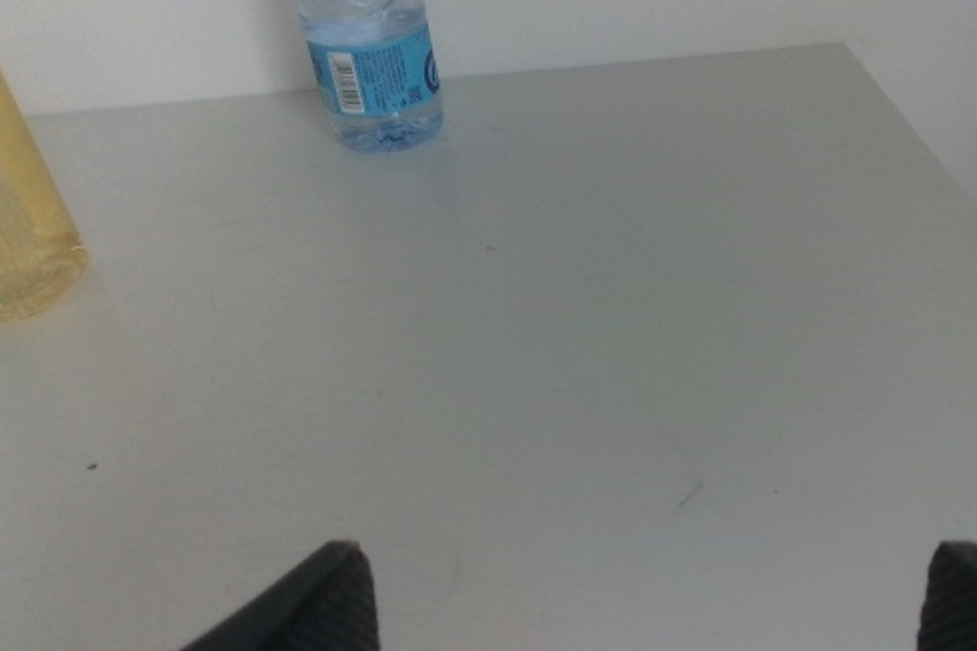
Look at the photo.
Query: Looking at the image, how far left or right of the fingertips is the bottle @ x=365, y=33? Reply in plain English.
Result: 0.135 m to the left to line up with the bottle @ x=365, y=33.
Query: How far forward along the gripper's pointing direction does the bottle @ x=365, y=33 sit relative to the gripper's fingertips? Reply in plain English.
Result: It's 0.413 m.
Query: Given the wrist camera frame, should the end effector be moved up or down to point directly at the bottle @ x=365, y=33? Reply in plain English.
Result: Looks like up.
